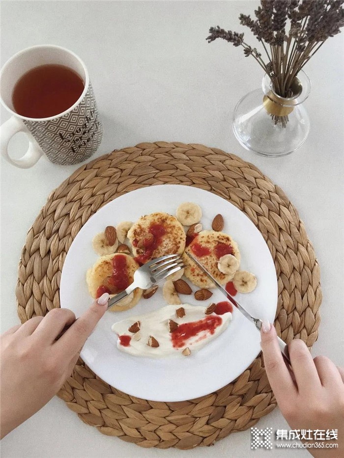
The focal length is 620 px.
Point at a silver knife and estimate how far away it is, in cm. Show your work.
Pixel: (241, 308)
Edges: (186, 252), (289, 359)
Size in pixels = sqrt((289 - 186)^2 + (359 - 252)^2) = 149 px
Actual size ≈ 17.0 cm
Distance = focal length * actual size / size in pixels = 620 * 17.0 / 149 = 70.7 cm
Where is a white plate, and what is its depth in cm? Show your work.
Pixel: (213, 354)
Edges: (164, 184), (179, 399)
Size in pixels = sqrt((179 - 164)^2 + (399 - 184)^2) = 216 px
Actual size ≈ 25.9 cm
Distance = focal length * actual size / size in pixels = 620 * 25.9 / 216 = 74.3 cm
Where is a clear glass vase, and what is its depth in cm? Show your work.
Pixel: (273, 118)
Edges: (242, 145), (309, 88)
Size in pixels = sqrt((309 - 242)^2 + (145 - 88)^2) = 88 px
Actual size ≈ 11.8 cm
Distance = focal length * actual size / size in pixels = 620 * 11.8 / 88 = 83.1 cm
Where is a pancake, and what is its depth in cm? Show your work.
Pixel: (108, 271)
Edges: (96, 262), (136, 303)
Size in pixels = sqrt((136 - 96)^2 + (303 - 262)^2) = 57 px
Actual size ≈ 7.0 cm
Distance = focal length * actual size / size in pixels = 620 * 7.0 / 57 = 76.1 cm
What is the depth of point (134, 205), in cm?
78.4
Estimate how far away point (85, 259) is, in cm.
76.5
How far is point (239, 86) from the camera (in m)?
0.88
